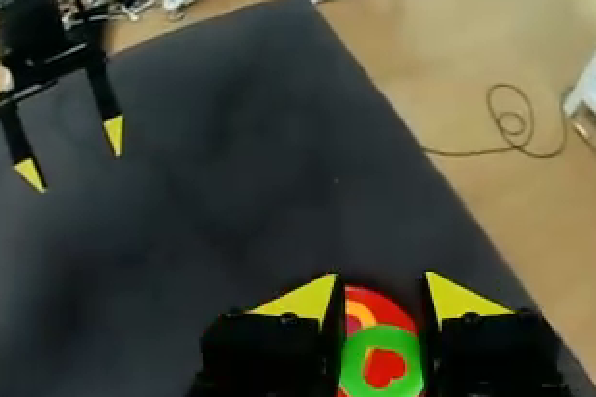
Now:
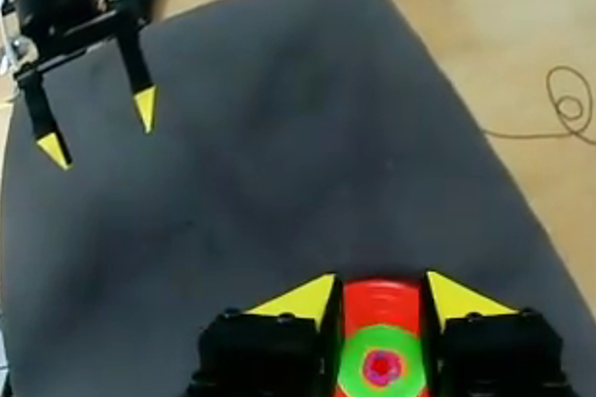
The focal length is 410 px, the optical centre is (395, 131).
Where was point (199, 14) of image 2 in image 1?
[152, 45]
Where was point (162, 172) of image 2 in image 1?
[129, 197]
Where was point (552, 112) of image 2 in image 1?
[494, 128]
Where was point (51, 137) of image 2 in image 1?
[27, 162]
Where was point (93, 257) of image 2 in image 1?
[67, 280]
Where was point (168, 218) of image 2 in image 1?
[138, 240]
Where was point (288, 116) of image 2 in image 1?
[244, 140]
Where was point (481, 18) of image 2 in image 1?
[421, 41]
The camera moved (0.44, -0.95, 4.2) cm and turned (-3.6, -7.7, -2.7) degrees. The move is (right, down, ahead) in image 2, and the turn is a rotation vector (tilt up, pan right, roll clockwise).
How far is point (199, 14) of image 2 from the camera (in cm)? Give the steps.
Same point in image 1: (152, 45)
Lens distortion: too large to triangulate
Depth ≈ 58.3 cm
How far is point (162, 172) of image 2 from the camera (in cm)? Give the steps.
Same point in image 1: (129, 197)
Lens distortion: too large to triangulate
Depth ≈ 43.8 cm
